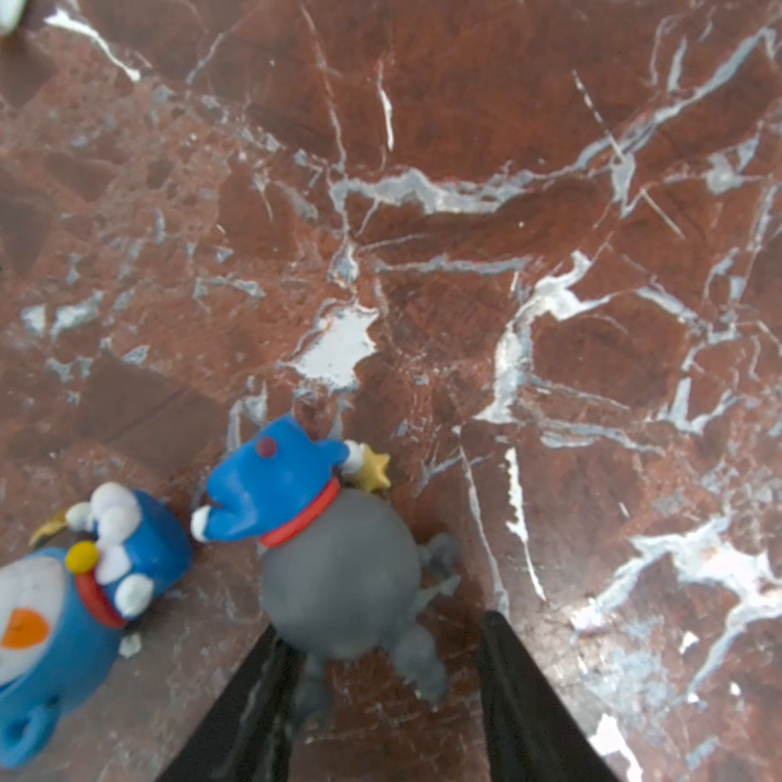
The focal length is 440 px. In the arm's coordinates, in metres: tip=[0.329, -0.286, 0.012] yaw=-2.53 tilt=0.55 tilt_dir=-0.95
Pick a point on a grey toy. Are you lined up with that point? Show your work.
Grey toy: pixel (344, 598)
Spot straight below the gripper: (384, 643)
Gap right in the picture ≈ -0.007 m
Gap up in the picture ≈ 0.016 m
Picture right, in the arm's axes = (cos(yaw), sin(yaw)) = (cos(-2.53), sin(-2.53)) = (-0.819, -0.574)
Picture up, in the arm's axes = (-sin(yaw), cos(yaw)) = (0.574, -0.819)
Move = gap right · picture right + gap up · picture up = -0.007 · (-0.819, -0.574) + 0.016 · (0.574, -0.819) = (0.015, -0.009) m
Goal = tip + move = (0.329, -0.286) + (0.015, -0.009) = (0.344, -0.295) m
Length of the move = √(0.015² + (-0.009)²) = 0.017 m
Lined up (within 0.02 m)? 0.017 < 0.02, so yes
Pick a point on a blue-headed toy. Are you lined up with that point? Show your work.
Blue-headed toy: pixel (18, 655)
Spot straight below the gripper: (384, 643)
Gap right in the picture ≈ -0.062 m
Gap up in the picture ≈ 0.007 m (as if seen from straight overhead; perspective puts the point's pixel below the landing spot)
Picture right, in the arm's axes = (cos(yaw), sin(yaw)) = (cos(-2.53), sin(-2.53)) = (-0.819, -0.574)
Picture up, in the arm's axes = (-sin(yaw), cos(yaw)) = (0.574, -0.819)
Move = gap right · picture right + gap up · picture up = -0.062 · (-0.819, -0.574) + 0.007 · (0.574, -0.819) = (0.055, 0.030) m
Goal = tip + move = (0.329, -0.286) + (0.055, 0.030) = (0.384, -0.256) m
Length of the move = √(0.055² + 0.030²) = 0.063 m
Lined up (within 0.02 m)? 0.063 ≥ 0.02, so no
